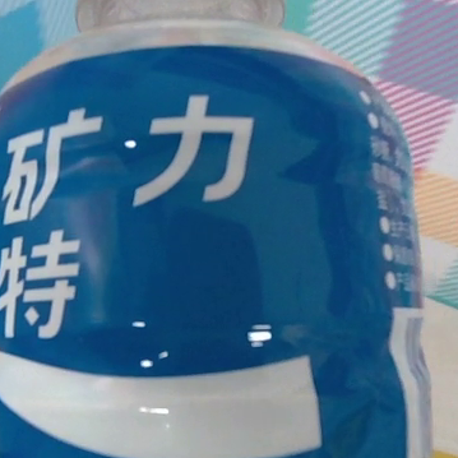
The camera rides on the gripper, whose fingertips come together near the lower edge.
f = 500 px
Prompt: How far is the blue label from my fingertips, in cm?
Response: 5.1

